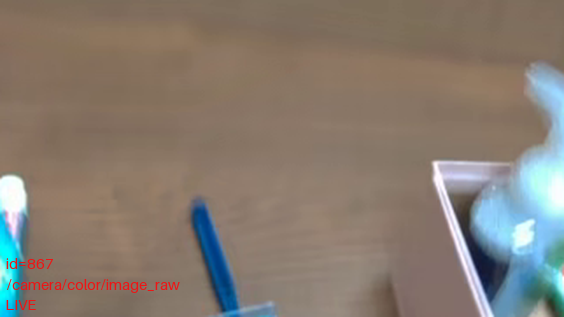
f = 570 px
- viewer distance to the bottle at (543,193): 11 inches.
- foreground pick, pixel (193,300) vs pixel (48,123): Pixel (193,300).
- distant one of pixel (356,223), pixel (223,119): Pixel (223,119).
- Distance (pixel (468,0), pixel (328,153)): 10 inches.
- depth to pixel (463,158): 20 inches.
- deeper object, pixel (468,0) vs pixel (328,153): Pixel (468,0).
